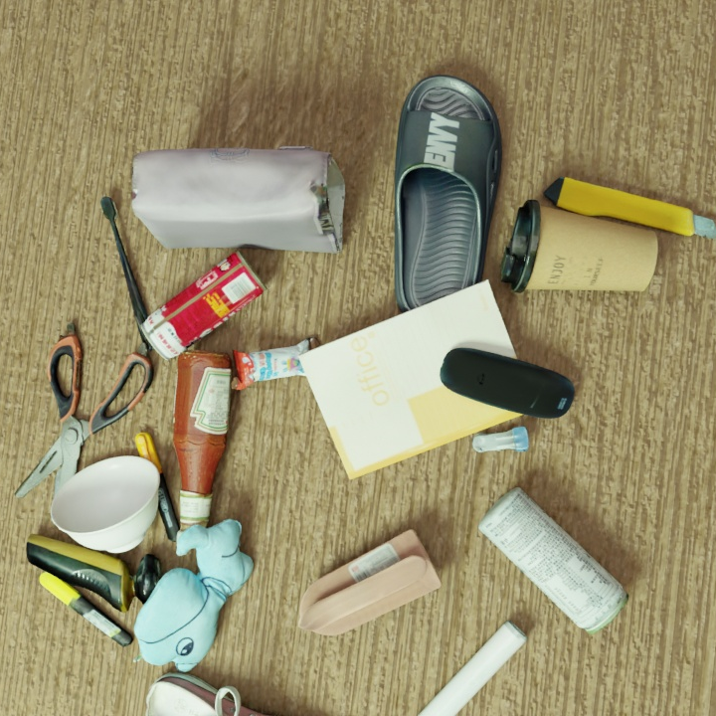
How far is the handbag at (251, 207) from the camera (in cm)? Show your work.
Edge pixels: (131, 200), (344, 200)
True size parallel to the image plane ≈ 21.8 cm
Size in the image = 344 - 131 = 213 px
Focal length ≈ 910 px
Depth = focal length × true size / size in the image = 910 × 21.8 / 213 = 93.1 cm
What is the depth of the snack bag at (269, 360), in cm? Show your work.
Edge pixels: (233, 359), (315, 345)
True size parallel to the image plane ≈ 8.8 cm
Size in the image = √((315 - 233)² + (359 - 345)²) = 83 px
Depth = focal length × true size / size in the image = 910 × 8.8 / 83 = 96.5 cm
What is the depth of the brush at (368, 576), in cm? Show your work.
Edge pixels: (298, 623), (429, 557)
True size parallel to the image plane ≈ 14.7 cm
Size in the image = √((429 - 298)² + (623 - 557)²) = 147 px
Depth = focal length × true size / size in the image = 910 × 14.7 / 147 = 91.0 cm
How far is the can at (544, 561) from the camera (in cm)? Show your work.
Edge pixels: (494, 504), (614, 619)
True size parallel to the image plane ≈ 16.2 cm
Size in the image = √((614 - 494)² + (619 - 504)²) = 166 px
Depth = focal length × true size / size in the image = 910 × 16.2 / 166 = 88.8 cm
